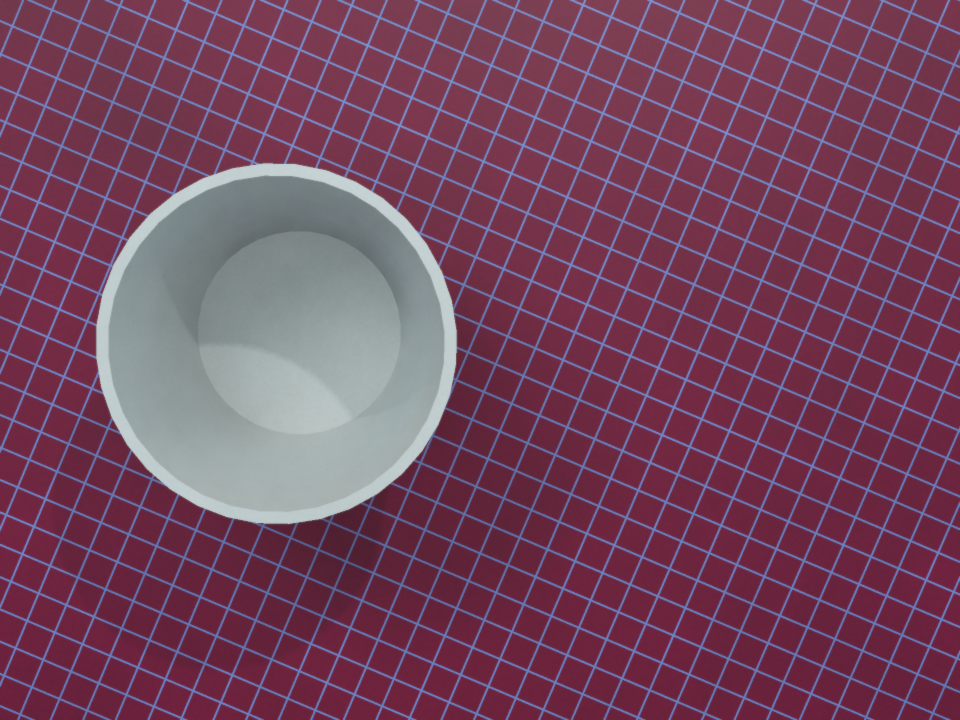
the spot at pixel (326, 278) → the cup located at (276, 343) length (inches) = 0.9
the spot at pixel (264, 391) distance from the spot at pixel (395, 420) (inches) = 2.2
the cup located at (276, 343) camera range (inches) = 26.1
